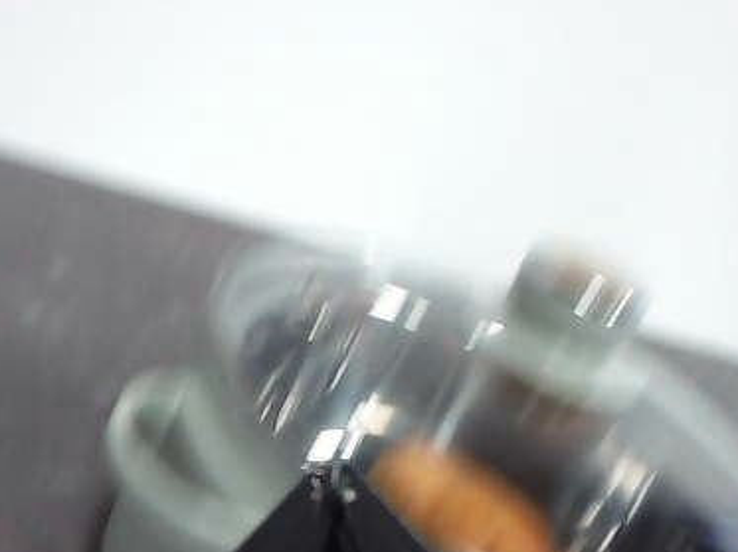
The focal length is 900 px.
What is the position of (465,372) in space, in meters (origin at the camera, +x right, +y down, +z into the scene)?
(0.040, 0.040, 0.370)

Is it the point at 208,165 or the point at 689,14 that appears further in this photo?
the point at 689,14

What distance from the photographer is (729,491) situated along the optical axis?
381mm

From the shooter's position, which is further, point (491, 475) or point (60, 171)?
point (60, 171)

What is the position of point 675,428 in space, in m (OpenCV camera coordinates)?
(0.138, 0.069, 0.409)

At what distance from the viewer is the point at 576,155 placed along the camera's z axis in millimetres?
938

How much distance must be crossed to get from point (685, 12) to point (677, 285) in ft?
1.056

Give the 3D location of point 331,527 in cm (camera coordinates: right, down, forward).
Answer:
(-0.5, 3.1, 10.9)

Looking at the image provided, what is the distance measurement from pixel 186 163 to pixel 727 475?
569 millimetres

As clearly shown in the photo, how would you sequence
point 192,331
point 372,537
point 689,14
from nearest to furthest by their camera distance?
1. point 372,537
2. point 192,331
3. point 689,14

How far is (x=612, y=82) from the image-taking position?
0.907 meters

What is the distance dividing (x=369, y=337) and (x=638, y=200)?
678 mm

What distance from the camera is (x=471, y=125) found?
88.7 centimetres

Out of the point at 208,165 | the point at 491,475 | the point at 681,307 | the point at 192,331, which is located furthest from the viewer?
the point at 681,307

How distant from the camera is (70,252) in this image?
0.628m

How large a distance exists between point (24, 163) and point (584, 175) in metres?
0.552

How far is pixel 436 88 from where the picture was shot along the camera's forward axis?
85.5 cm

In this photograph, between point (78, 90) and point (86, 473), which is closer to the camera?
point (86, 473)

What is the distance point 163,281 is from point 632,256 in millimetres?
586

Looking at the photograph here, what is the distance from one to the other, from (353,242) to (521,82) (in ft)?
0.735

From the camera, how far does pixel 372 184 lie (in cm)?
88.7

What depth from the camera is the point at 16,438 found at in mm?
420

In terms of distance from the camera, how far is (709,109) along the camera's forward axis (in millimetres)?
955
